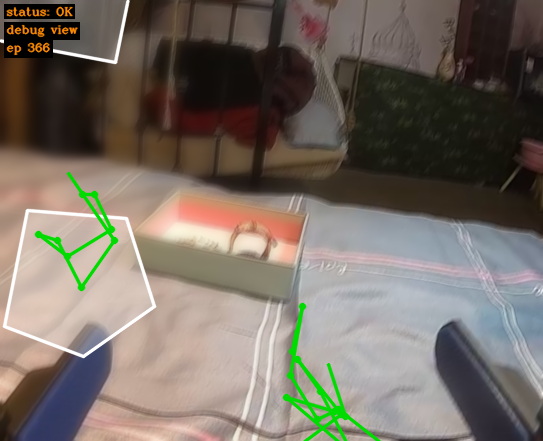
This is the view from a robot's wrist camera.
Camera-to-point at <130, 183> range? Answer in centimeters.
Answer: About 70.2 cm.
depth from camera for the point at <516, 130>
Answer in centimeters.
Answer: About 274.9 cm.
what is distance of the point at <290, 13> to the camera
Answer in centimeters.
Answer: About 260.7 cm.
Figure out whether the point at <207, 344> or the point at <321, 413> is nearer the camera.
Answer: The point at <321, 413>.
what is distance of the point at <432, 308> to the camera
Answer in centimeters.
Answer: About 46.2 cm.
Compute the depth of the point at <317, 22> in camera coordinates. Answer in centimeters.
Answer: About 265.7 cm.
